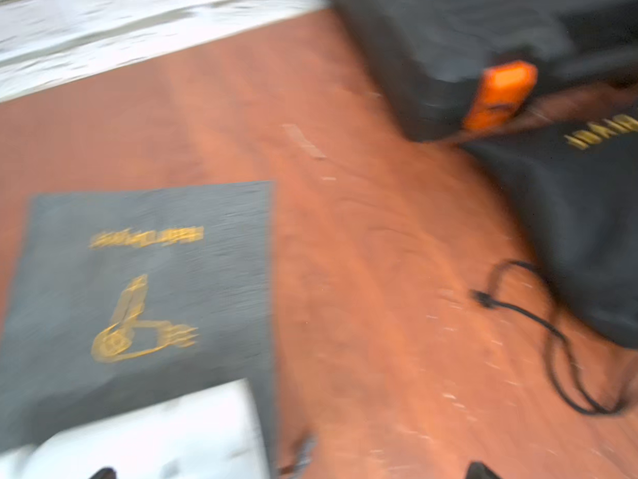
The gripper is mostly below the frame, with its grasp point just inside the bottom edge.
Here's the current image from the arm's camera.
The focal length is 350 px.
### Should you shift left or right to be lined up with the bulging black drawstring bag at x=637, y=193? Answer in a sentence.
I'm going with right.

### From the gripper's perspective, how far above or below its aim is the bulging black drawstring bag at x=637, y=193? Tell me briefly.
About 2.5 centimeters up.

